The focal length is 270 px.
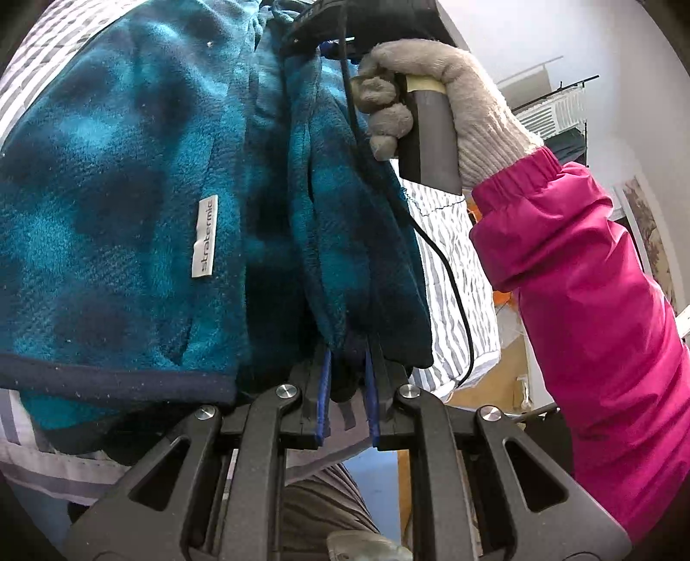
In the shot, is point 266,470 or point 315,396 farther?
point 315,396

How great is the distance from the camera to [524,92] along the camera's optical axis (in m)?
1.749

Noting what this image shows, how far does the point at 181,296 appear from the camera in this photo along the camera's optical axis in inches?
3.59

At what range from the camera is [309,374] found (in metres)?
0.096

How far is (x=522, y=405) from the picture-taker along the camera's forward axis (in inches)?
71.59

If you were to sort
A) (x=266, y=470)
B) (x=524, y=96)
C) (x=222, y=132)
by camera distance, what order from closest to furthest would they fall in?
(x=266, y=470) < (x=222, y=132) < (x=524, y=96)

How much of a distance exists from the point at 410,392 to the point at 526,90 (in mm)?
3119

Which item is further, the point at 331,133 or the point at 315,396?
the point at 331,133

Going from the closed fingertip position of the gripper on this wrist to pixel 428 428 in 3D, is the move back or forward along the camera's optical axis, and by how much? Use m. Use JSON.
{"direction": "back", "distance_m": 0.065}

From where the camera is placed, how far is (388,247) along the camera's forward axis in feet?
0.429

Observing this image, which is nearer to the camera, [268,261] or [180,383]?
[180,383]

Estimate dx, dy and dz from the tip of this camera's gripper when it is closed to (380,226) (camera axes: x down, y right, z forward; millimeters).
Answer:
(-60, 19, 3)

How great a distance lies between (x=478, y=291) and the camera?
419 millimetres

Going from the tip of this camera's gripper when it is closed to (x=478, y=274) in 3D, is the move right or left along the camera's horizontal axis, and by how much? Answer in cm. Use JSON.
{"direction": "right", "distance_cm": 24.6}

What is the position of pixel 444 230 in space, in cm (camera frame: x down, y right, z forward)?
(-6.9, 15.0, 37.6)

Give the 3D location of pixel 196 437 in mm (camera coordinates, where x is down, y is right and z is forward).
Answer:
(48, -44, 59)

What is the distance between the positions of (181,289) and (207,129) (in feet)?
0.252

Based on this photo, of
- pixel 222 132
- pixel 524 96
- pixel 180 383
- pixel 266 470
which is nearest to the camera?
pixel 266 470

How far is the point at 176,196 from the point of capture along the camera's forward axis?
0.095 metres

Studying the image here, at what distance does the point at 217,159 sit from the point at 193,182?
0.053 feet

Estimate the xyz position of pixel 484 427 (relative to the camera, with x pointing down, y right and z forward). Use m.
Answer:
(0.047, 0.044, 0.065)

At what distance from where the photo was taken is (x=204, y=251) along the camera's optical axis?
0.095m

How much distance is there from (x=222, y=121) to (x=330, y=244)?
8.5 cm

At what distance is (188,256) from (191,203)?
0.023m

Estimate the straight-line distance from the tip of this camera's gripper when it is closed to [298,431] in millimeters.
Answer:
63

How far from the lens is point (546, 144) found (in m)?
1.868
